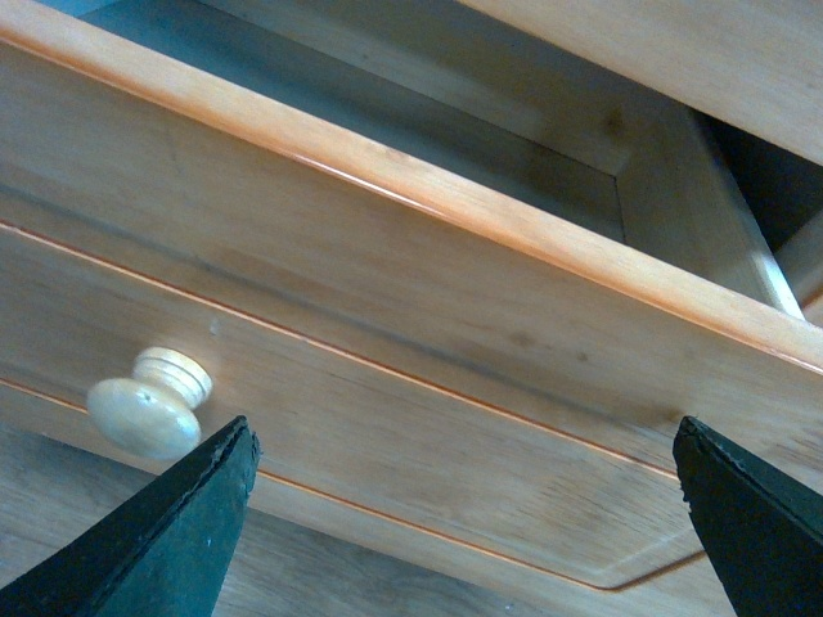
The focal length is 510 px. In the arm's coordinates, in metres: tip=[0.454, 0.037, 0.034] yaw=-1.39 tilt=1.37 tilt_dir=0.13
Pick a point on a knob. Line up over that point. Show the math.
Knob: at (149, 402)
Spot straight below the gripper: (452, 429)
Offset right in the picture ≈ -0.060 m
Offset up in the picture ≈ 0.009 m
Picture right, in the arm's axes = (cos(yaw), sin(yaw)) = (cos(-1.39), sin(-1.39)) = (0.180, -0.984)
Picture up, in the arm's axes = (-sin(yaw), cos(yaw)) = (0.984, 0.180)
Move = offset right × picture right + offset up × picture up = -0.060 × (0.180, -0.984) + 0.009 × (0.984, 0.180) = (-0.002, 0.061) m
Target = tip + move = (0.454, 0.037) + (-0.002, 0.061) = (0.452, 0.098) m
Length of the move = √((-0.002)² + 0.061²) = 0.061 m
Lined up before the move (within 0.02 m)? 0.061 ≥ 0.02, so no
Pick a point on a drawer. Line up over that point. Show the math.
Drawer: at (450, 361)
Spot straight below the gripper: (452, 429)
Offset right in the picture ≈ -0.004 m
Offset up in the picture ≈ 0.008 m
Picture right, in the arm's axes = (cos(yaw), sin(yaw)) = (cos(-1.39), sin(-1.39)) = (0.180, -0.984)
Picture up, in the arm's axes = (-sin(yaw), cos(yaw)) = (0.984, 0.180)
Move = offset right × picture right + offset up × picture up = -0.004 × (0.180, -0.984) + 0.008 × (0.984, 0.180) = (0.007, 0.005) m
Target = tip + move = (0.454, 0.037) + (0.007, 0.005) = (0.461, 0.042) m
Length of the move = √(0.007² + 0.005²) = 0.009 m
Lined up before the move (within 0.02 m)? 0.009 < 0.02, so yes
